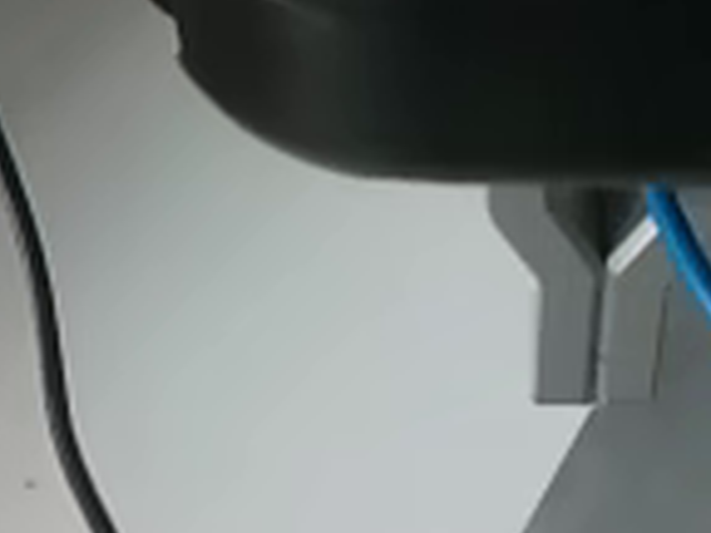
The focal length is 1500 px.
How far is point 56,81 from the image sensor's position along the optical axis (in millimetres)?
2099

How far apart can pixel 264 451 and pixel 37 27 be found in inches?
41.48

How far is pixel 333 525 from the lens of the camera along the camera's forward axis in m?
1.311

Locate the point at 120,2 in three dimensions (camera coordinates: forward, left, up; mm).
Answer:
(2231, 338, 384)

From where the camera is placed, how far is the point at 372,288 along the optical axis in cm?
154.6

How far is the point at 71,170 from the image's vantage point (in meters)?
1.901

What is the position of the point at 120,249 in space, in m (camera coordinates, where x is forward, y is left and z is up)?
(1.740, 0.266, 0.019)

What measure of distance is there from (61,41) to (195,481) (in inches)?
38.17

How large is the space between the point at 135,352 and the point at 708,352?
1.292 m

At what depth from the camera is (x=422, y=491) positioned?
1313mm

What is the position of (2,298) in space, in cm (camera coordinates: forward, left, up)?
(173.4, 39.6, -3.7)

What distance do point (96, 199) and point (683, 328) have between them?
60.99 inches

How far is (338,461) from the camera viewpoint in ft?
4.496

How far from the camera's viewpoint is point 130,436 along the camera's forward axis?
1.484 metres

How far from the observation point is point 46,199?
186.9 cm

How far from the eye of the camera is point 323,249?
162.5 cm
